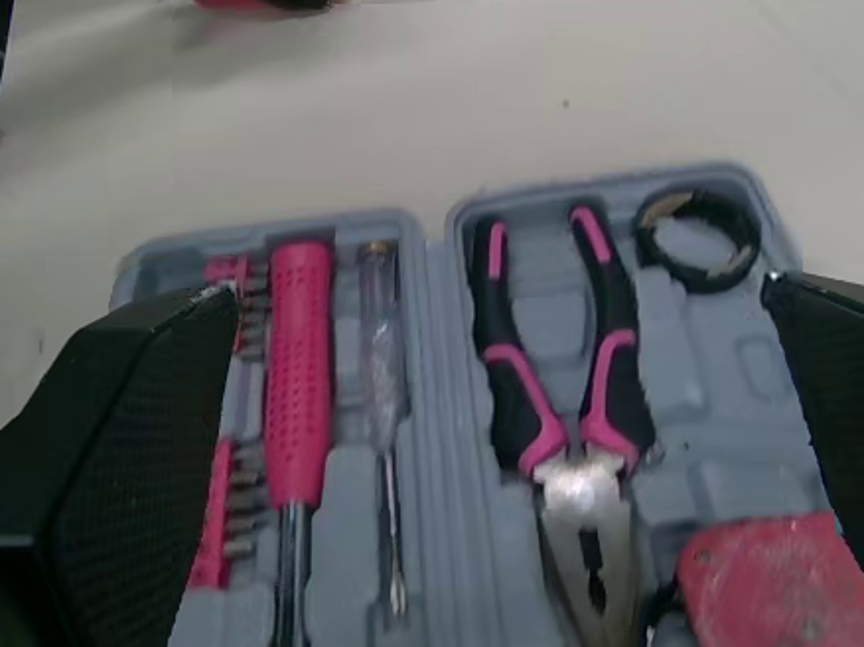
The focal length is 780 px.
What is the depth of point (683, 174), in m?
0.318
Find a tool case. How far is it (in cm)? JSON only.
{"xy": [484, 630], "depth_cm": 21.6}
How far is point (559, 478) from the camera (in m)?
0.240
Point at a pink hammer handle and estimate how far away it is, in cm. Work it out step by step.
Location: (298, 371)
Edge pixels: (269, 374), (330, 375)
Span in the image = √((330 - 269)² + (375 - 374)²) = 61 px
Real span ≈ 2.2 cm
Depth = focal length · real span / span in the image = 780 · 2.2 / 61 = 28.1 cm
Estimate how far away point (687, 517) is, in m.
0.231
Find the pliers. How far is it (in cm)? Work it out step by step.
Location: (578, 500)
Edge pixels: (494, 448), (654, 425)
Span in the image = √((654 - 494)² + (448 - 425)²) = 162 px
Real span ≈ 5.1 cm
Depth = focal length · real span / span in the image = 780 · 5.1 / 162 = 24.6 cm
